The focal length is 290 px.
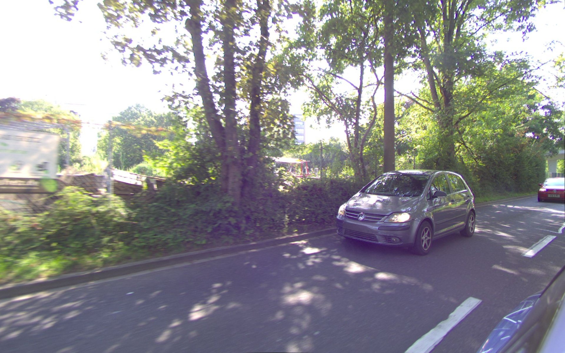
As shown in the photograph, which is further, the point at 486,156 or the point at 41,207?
the point at 486,156

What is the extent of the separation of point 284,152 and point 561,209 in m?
13.3

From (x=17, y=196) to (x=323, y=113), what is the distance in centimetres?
1118

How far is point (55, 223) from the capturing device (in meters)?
4.56

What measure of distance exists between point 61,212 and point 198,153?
2663 mm

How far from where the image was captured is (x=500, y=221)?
913 centimetres

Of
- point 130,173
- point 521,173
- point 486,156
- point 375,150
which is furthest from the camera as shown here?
point 521,173

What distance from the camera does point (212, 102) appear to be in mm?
6095

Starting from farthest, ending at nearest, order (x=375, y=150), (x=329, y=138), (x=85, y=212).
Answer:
(x=329, y=138) > (x=375, y=150) > (x=85, y=212)

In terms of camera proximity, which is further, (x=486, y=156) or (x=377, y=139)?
(x=486, y=156)

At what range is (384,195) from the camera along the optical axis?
596 centimetres

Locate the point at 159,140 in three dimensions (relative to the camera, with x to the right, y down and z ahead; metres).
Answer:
(-2.92, -0.76, 7.11)

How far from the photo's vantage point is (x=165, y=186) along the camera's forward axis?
6010mm

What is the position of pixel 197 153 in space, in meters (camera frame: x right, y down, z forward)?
(-1.98, -0.46, 7.12)

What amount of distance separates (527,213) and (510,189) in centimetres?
1226

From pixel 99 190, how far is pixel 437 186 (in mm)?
7380

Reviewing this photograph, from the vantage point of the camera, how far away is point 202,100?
18.7 ft

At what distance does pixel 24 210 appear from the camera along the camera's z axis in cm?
479

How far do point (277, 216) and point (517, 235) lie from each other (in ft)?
19.4

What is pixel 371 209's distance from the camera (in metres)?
5.62

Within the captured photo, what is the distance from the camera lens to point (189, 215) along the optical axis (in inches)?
224

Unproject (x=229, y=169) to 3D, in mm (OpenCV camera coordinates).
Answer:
(-1031, -64, 6105)

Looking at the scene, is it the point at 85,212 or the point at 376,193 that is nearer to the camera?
the point at 85,212
